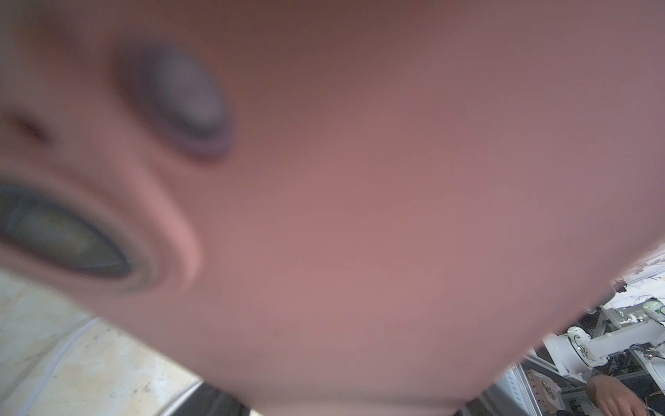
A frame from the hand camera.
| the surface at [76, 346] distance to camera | 21.5 centimeters |
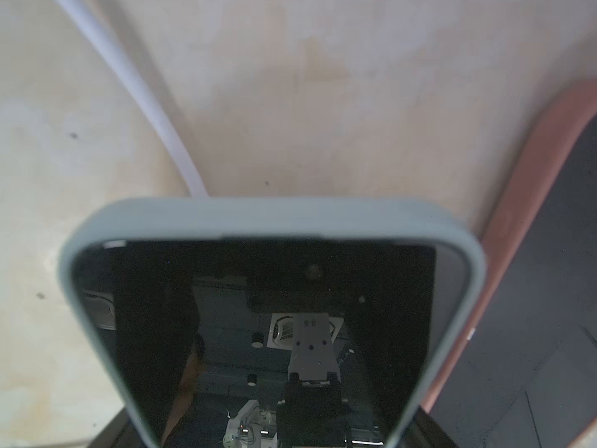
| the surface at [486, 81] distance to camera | 7.2 centimeters |
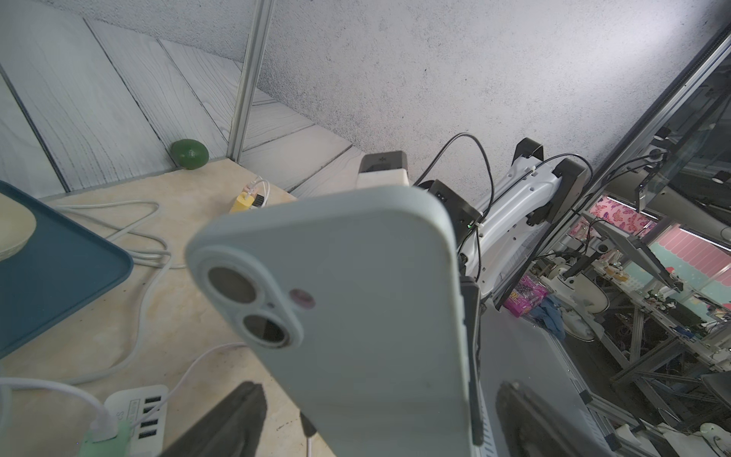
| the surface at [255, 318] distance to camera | 7.6 centimeters |
